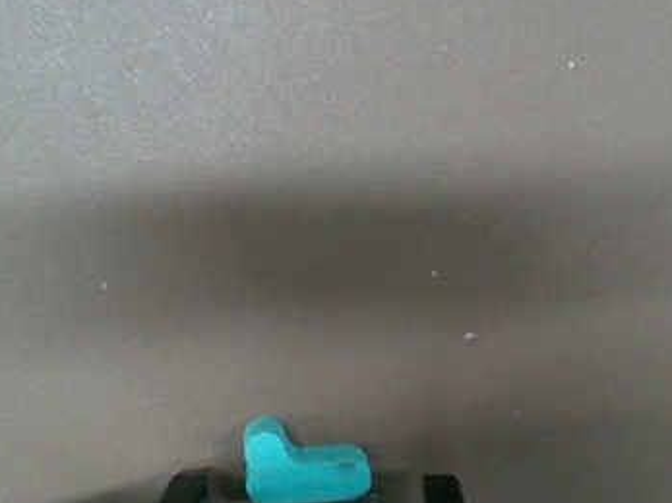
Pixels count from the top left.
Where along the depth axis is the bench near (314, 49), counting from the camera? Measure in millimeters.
146 millimeters
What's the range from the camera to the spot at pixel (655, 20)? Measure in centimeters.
15.1 centimeters
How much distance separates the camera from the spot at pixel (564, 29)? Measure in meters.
0.149 meters
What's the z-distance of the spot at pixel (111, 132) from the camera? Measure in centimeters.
14.5 centimeters
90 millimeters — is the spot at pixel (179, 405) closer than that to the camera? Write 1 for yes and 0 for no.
0
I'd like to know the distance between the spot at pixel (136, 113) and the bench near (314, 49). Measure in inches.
1.4 inches
